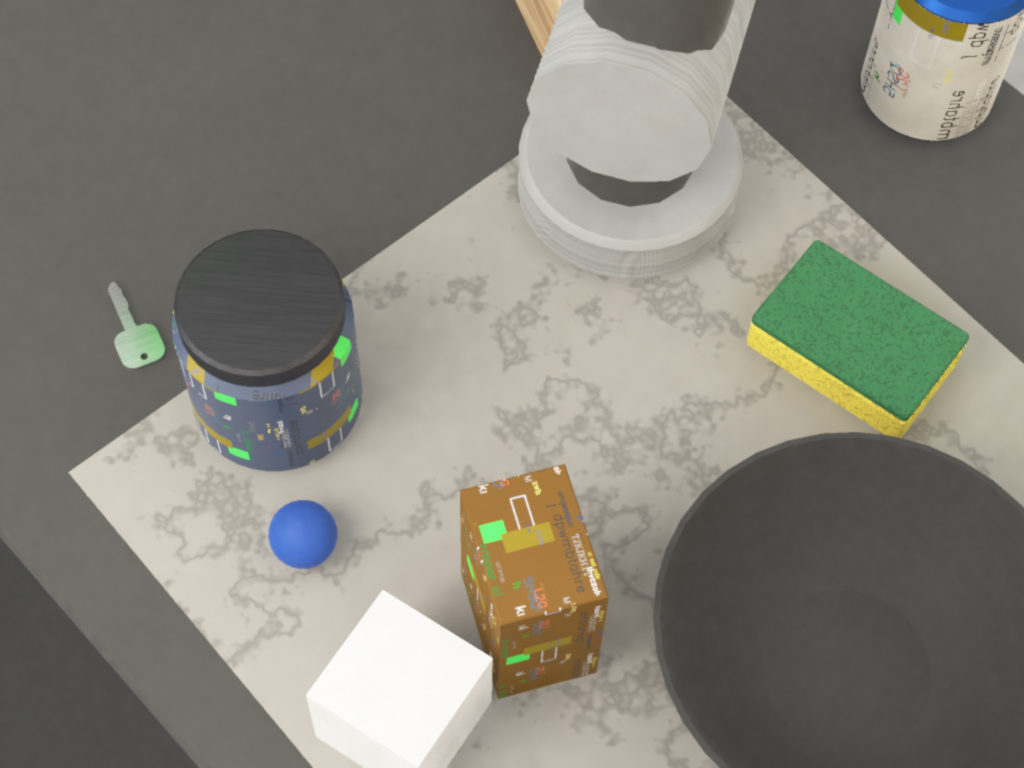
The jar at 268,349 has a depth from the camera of 87.4 cm.
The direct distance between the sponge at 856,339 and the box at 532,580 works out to 24.0 cm.
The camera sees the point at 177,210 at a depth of 102.9 cm.
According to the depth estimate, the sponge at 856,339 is 96.5 cm from the camera.
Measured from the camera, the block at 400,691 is 84.4 cm away.
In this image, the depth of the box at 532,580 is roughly 82.7 cm.
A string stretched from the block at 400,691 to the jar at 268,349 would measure 16.5 cm.
